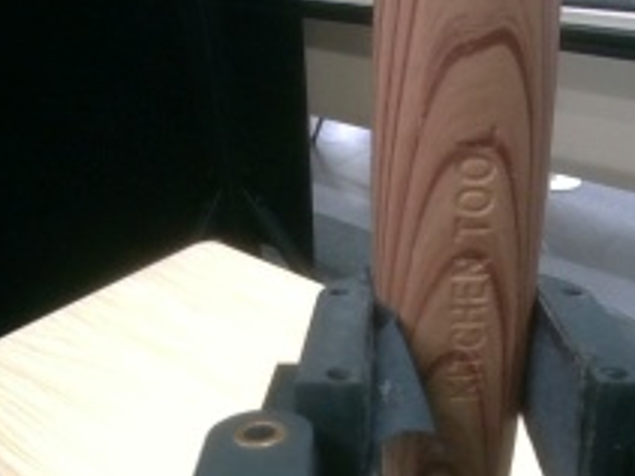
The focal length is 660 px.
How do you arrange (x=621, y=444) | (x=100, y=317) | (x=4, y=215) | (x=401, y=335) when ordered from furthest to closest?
(x=4, y=215), (x=100, y=317), (x=401, y=335), (x=621, y=444)

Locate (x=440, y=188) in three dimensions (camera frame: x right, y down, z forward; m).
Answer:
(0.016, -0.006, 0.084)

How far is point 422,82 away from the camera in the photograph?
0.081 metres

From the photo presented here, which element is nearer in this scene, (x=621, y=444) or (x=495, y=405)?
(x=621, y=444)

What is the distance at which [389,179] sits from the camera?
0.088 metres

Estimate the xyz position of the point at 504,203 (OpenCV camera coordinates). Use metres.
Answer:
(0.024, -0.005, 0.084)

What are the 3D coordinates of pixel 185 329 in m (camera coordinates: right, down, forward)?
(-0.127, 0.091, 0.654)

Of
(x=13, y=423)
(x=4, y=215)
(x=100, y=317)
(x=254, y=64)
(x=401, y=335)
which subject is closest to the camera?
(x=401, y=335)

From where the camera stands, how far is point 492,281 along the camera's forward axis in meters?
0.087

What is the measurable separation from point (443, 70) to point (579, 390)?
0.137ft

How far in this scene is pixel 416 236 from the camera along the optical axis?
3.43 inches

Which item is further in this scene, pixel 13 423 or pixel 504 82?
pixel 13 423

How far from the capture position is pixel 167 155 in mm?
1365

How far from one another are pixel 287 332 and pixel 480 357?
0.553m

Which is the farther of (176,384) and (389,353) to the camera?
(176,384)

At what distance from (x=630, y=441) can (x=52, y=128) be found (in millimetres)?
1235

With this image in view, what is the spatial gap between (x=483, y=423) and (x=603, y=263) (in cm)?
163.2

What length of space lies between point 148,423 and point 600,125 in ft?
3.590

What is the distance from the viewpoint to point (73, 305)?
2.314 feet

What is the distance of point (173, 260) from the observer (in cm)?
77.2

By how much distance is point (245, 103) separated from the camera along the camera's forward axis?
1.433 meters

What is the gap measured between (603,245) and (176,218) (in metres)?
1.066

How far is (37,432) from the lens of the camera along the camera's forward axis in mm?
548
